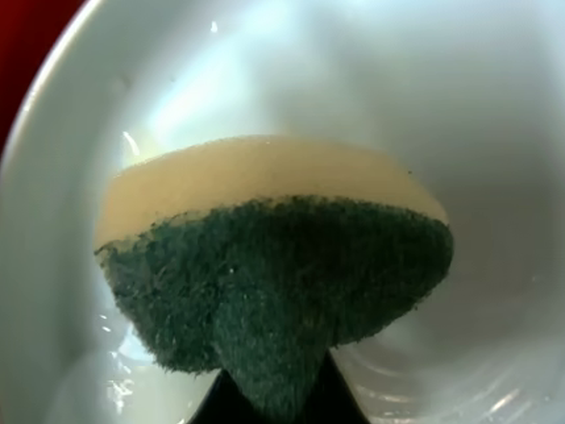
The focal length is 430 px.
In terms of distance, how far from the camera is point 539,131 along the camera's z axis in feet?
0.311

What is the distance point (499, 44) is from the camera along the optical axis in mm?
87

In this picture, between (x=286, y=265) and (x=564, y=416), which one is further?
(x=564, y=416)

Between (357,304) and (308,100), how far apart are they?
0.133ft

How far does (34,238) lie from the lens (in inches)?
3.11

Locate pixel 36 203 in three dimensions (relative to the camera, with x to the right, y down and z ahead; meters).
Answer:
(-0.045, -0.002, 0.077)

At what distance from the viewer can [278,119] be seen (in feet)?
0.278

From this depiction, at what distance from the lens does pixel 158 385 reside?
95 millimetres

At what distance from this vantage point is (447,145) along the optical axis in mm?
95

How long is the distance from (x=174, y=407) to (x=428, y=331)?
0.206ft

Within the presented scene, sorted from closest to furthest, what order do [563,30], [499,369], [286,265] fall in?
1. [286,265]
2. [563,30]
3. [499,369]

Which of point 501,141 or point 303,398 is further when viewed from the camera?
point 501,141

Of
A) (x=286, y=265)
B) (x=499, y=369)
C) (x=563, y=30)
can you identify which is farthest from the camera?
(x=499, y=369)

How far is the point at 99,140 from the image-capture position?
78mm

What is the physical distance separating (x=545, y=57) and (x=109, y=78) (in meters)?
0.088

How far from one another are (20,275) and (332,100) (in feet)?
0.224

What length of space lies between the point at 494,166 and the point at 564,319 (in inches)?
1.91

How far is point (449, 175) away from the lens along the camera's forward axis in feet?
0.319

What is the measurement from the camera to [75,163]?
3.06 inches

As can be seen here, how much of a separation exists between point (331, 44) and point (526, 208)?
0.061 m

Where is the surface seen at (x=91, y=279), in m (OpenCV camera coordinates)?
(-0.039, 0.014, 0.087)

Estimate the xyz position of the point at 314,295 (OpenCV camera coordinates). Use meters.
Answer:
(0.005, 0.013, 0.068)
